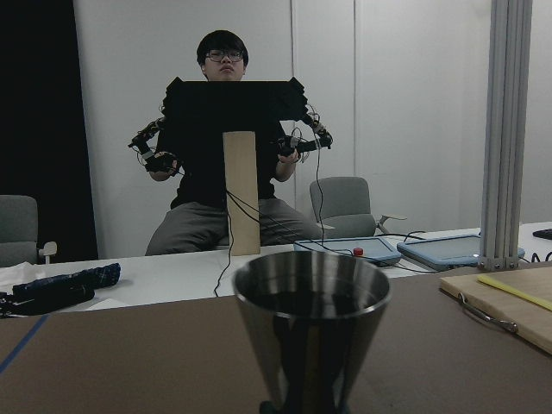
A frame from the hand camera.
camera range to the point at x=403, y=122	2.8 meters
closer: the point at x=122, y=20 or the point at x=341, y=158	the point at x=122, y=20
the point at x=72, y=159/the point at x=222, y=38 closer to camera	the point at x=222, y=38
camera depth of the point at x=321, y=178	2.5 meters
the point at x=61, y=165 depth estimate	2.2 meters
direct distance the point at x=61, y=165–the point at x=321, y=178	1.5 meters
